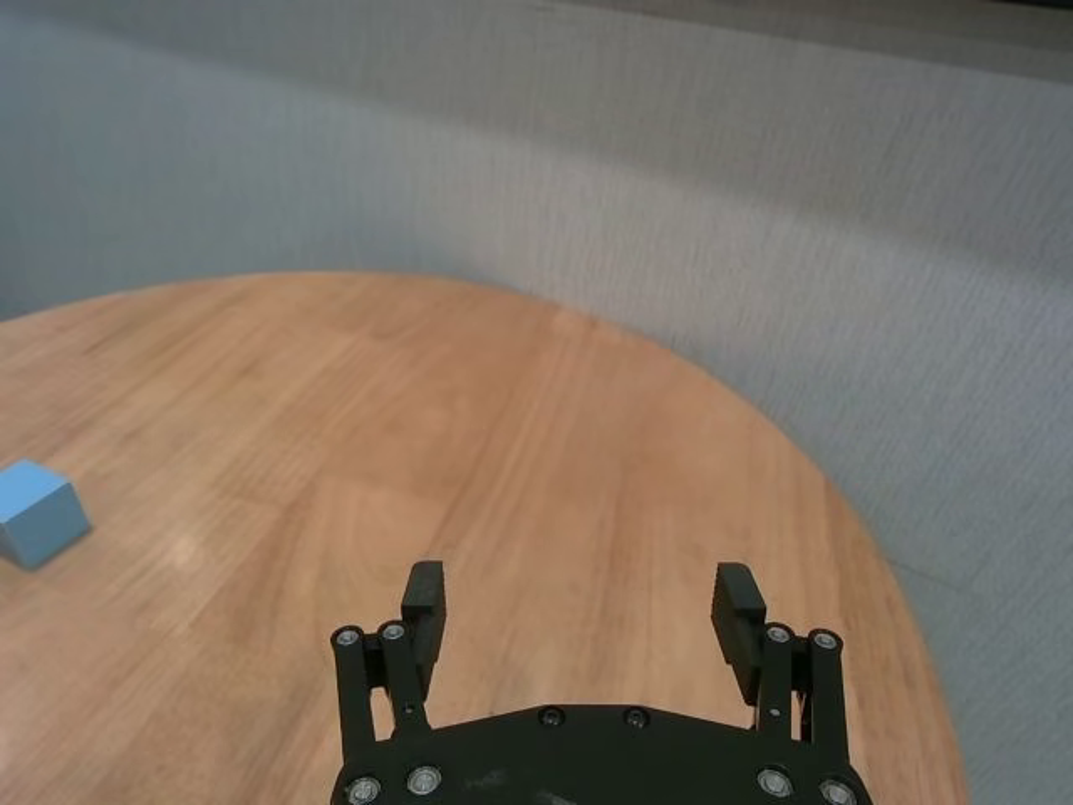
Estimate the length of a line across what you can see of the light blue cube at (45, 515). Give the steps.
Real span ~ 4.2 cm
Opposite edges: (45, 467), (45, 562)
Apparent span = 562 - 467 = 95 px
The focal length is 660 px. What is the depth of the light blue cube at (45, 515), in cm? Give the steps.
Depth = focal length * real span / apparent span = 660 * 4.2 / 95 = 29.2 cm
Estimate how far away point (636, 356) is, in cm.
47.6
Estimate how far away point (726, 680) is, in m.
0.27
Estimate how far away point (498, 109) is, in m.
0.48
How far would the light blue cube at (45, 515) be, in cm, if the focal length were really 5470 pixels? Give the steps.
Depth = focal length * real span / apparent span = 5470 * 4.2 / 95 = 241.8 cm
